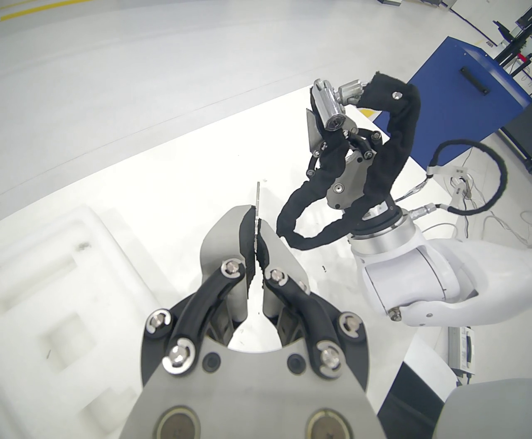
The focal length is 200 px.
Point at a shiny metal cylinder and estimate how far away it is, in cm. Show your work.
Location: (331, 112)
Opposite edges: (316, 108), (336, 100)
Size in pixels = sqrt((336 - 316)^2 + (108 - 100)^2) = 22 px
Physical size ≈ 1.7 cm
Depth = focal length * physical size / size in pixels = 200 * 1.7 / 22 = 15.5 cm
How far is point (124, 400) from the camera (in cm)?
20.0
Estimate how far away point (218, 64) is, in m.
1.556
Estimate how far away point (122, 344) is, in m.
0.219
